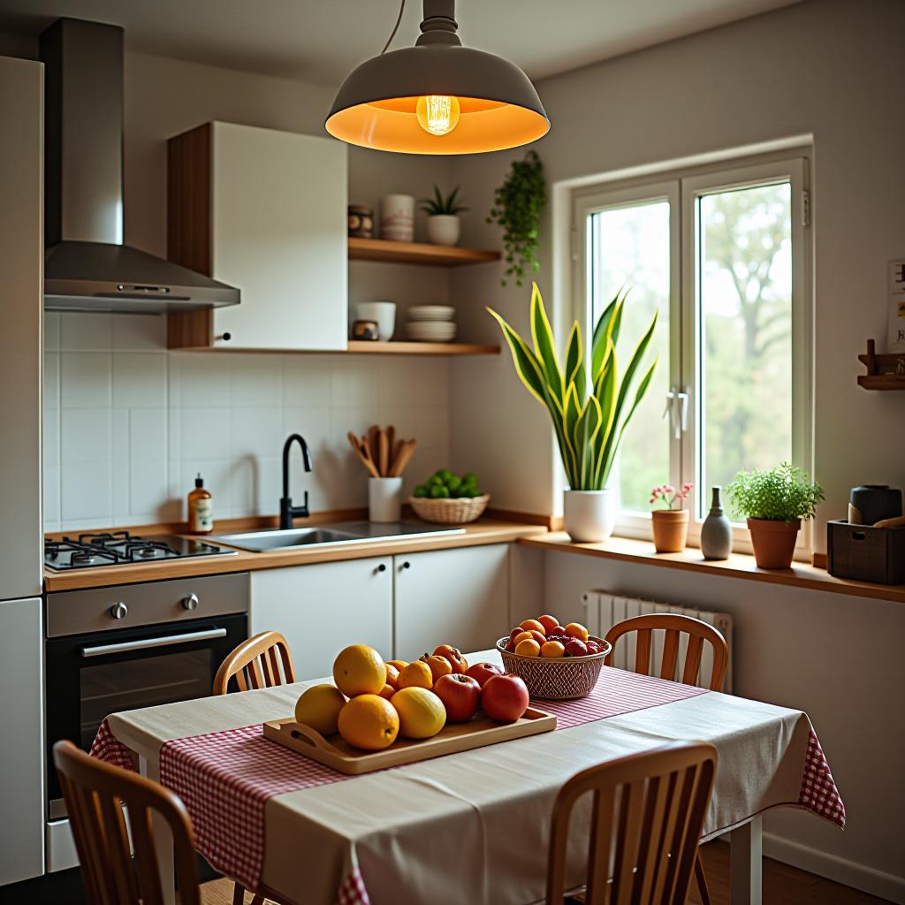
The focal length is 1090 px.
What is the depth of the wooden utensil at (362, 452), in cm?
433.6
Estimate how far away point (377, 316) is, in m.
4.227
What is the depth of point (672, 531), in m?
3.693
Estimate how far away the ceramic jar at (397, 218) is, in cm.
427.0
